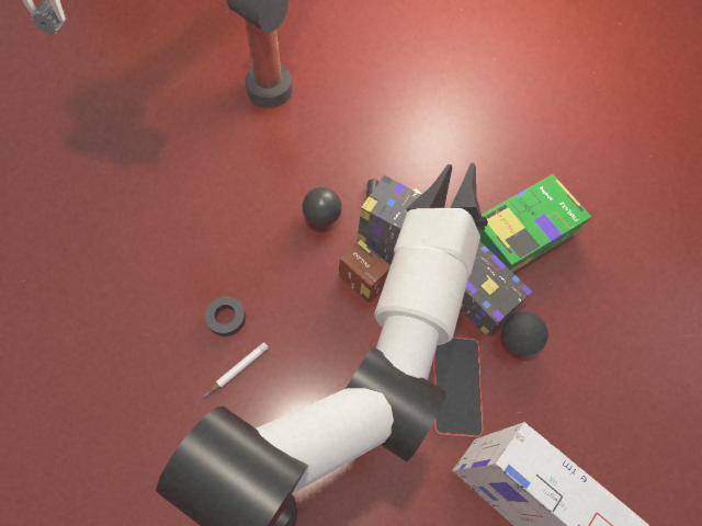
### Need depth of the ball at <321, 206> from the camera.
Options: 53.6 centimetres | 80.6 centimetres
80.6 centimetres

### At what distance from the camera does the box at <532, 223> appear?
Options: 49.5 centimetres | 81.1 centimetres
81.1 centimetres

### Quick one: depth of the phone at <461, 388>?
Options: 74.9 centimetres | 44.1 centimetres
74.9 centimetres

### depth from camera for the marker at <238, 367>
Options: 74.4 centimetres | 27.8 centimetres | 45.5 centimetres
74.4 centimetres

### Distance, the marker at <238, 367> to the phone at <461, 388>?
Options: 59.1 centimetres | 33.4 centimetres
33.4 centimetres

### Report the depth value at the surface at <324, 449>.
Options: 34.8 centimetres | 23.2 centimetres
34.8 centimetres

